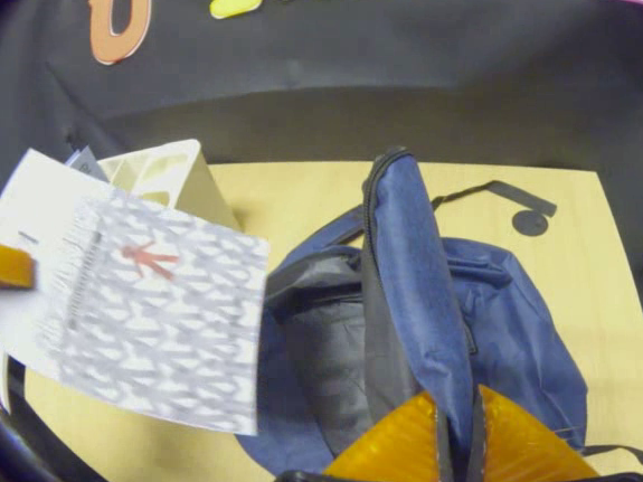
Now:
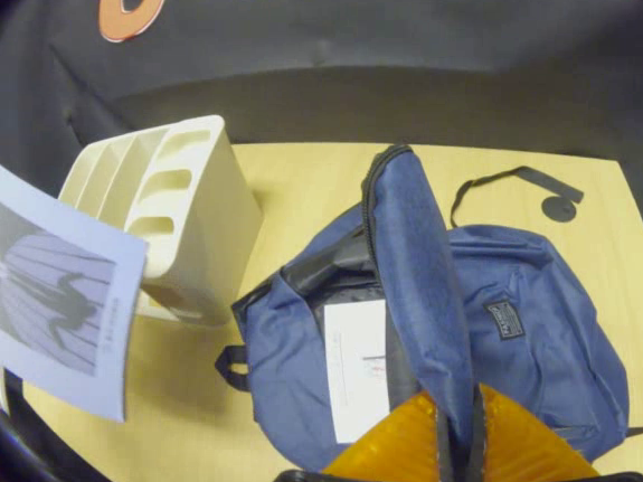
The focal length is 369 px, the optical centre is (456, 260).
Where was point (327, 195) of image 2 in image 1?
[305, 212]
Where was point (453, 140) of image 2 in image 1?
[424, 156]
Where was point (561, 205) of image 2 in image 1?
[533, 219]
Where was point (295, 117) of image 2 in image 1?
[275, 137]
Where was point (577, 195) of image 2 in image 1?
[550, 208]
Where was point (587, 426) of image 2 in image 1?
hidden
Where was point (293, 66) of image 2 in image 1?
[268, 88]
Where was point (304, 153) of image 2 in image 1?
[285, 171]
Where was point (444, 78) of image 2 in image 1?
[410, 95]
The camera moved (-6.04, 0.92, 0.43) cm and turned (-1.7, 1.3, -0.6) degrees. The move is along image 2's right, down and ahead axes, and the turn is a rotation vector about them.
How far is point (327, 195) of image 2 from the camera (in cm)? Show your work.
In image 1: (305, 212)
Lens distortion: too large to triangulate
Estimated depth ≈ 57.6 cm
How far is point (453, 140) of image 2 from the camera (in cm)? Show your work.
In image 1: (424, 156)
Lens distortion: too large to triangulate
Estimated depth ≈ 63.9 cm
